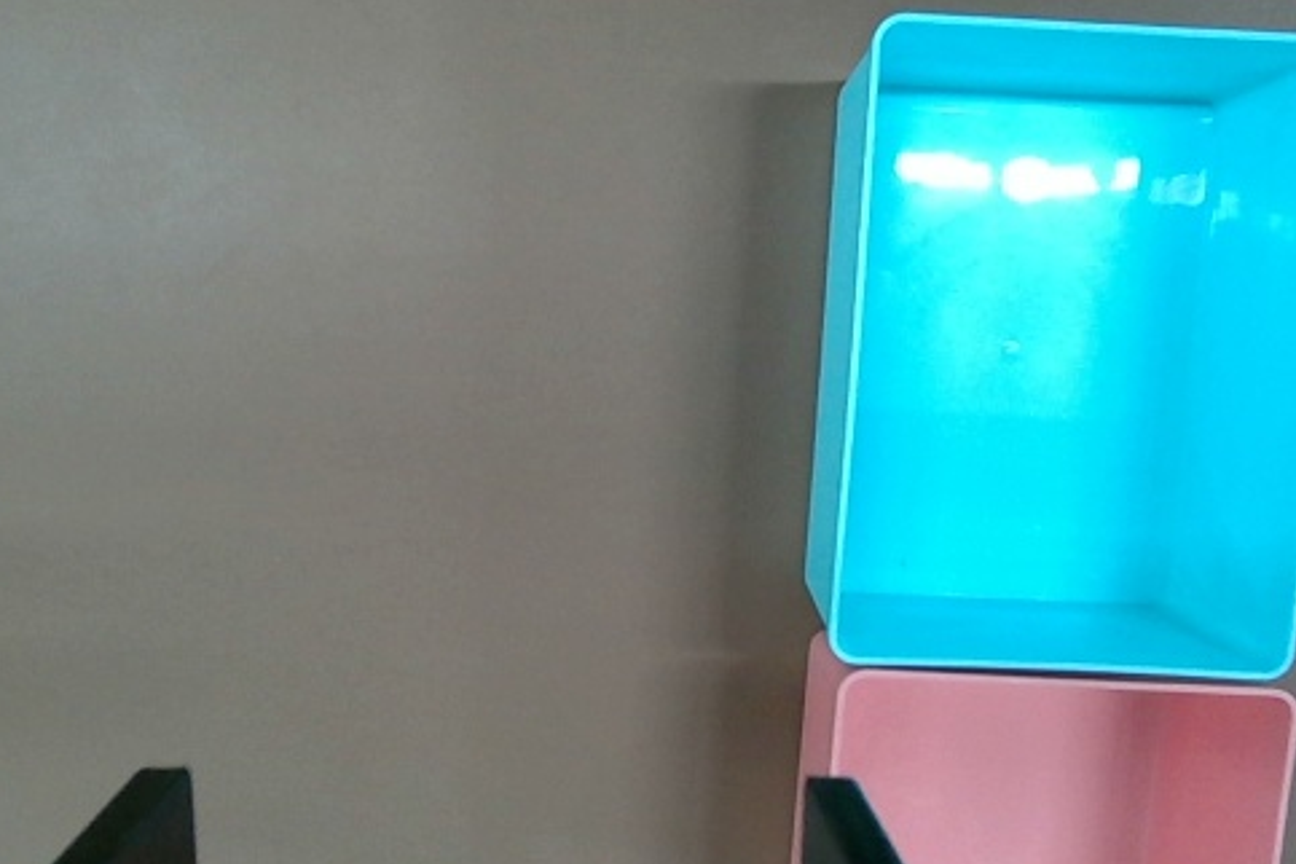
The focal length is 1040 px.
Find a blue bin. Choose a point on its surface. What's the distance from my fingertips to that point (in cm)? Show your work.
Where the fingertips would meet: at (507, 798), depth ≈ 16.4 cm
Blue bin: at (1090, 221), depth ≈ 60.3 cm
Ahead = object depth - fingertip depth = 60.3 - 16.4 = 43.9 cm
Right of the fingertips ≈ 31.2 cm
Down from the fingertips ≈ -17.6 cm
Distance = √(ahead² + right² + down²) = √(43.9² + 31.2² + (-17.6)²) = 56.7 cm
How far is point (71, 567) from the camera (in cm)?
62.1
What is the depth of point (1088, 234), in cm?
60.3
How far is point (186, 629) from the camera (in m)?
0.625
